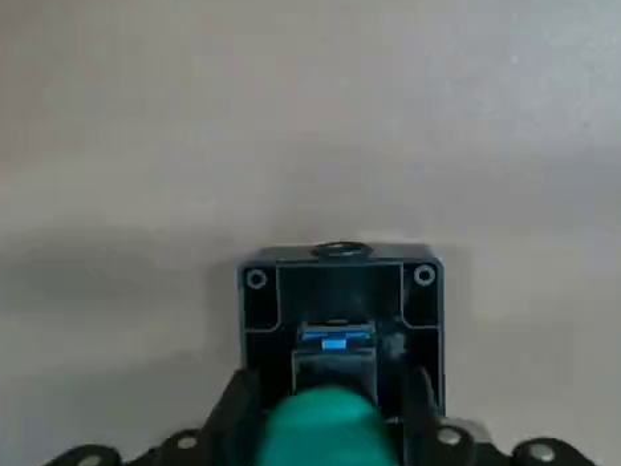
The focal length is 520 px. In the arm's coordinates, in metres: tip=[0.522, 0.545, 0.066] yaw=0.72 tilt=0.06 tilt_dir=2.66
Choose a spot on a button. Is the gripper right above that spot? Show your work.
Button: at (325, 456)
Spot straight below the gripper: (334, 386)
Gap right in the image ≈ -0.002 m
Gap up in the image ≈ -0.009 m
Image right, in the arm's axes = (cos(yaw), sin(yaw)) = (cos(0.72), sin(0.72)) = (0.752, 0.659)
Image up, in the arm's axes = (-sin(yaw), cos(yaw)) = (-0.659, 0.752)
Move = gap right × image right + gap up × image up = -0.002 × (0.752, 0.659) + (-0.009) × (-0.659, 0.752) = (0.004, -0.008) m
Goal = tip + move = (0.522, 0.545) + (0.004, -0.008) = (0.526, 0.537) m
Length of the move = √(0.004² + (-0.008)²) = 0.009 m
Lined up (within 0.02 m)? 0.009 < 0.02, so yes
